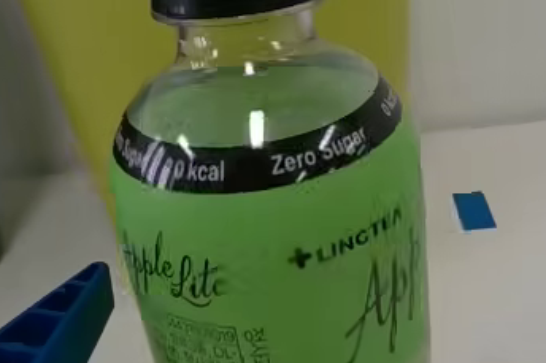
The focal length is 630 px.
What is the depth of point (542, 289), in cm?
30.0
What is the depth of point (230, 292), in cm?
10.3
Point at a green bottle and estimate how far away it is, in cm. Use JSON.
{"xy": [272, 216], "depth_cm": 9.9}
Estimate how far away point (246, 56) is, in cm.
10.4
